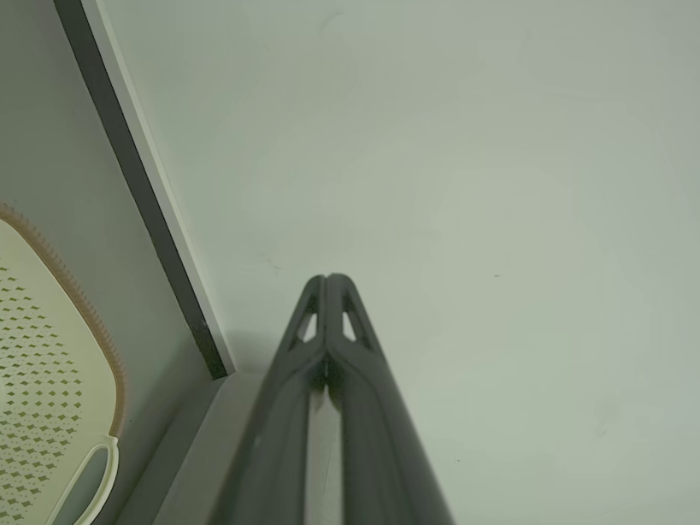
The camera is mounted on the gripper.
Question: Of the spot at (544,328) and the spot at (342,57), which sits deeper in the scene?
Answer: spot at (544,328)

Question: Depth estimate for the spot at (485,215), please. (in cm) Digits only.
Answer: 45.4

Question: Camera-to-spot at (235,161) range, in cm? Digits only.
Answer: 47.8

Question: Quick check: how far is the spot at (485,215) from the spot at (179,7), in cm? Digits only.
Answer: 37.4

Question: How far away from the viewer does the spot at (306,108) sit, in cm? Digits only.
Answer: 42.9

